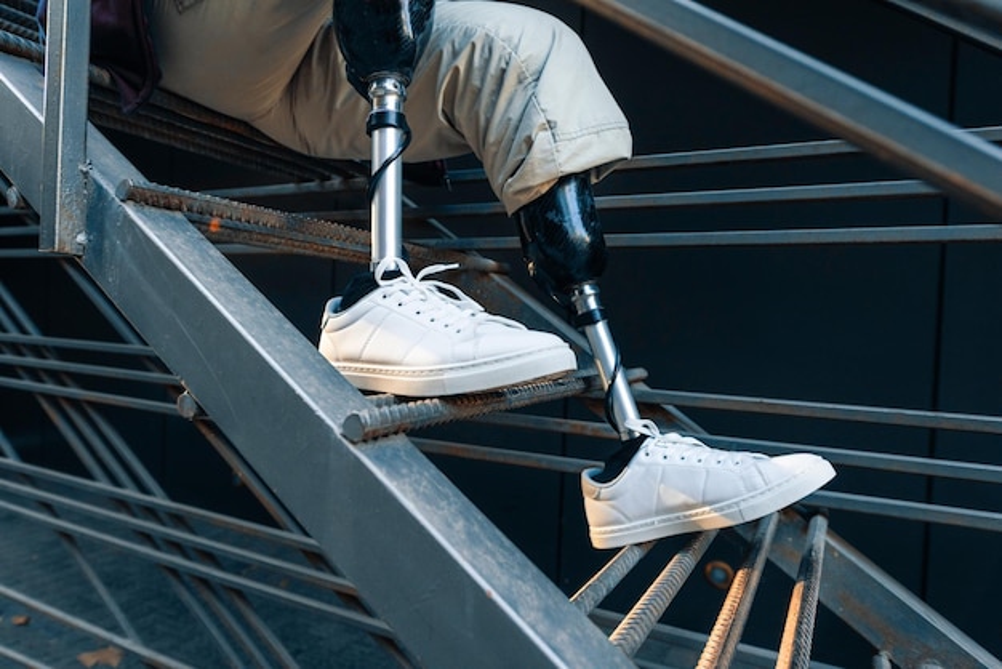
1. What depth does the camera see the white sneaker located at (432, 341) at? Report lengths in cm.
It's about 91.6 cm away.
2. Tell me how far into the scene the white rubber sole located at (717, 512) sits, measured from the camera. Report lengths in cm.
About 103.2 cm.
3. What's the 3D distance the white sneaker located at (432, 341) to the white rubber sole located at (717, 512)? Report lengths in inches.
About 15.5 in apart.
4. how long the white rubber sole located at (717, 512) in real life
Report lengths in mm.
I'd say 291 mm.
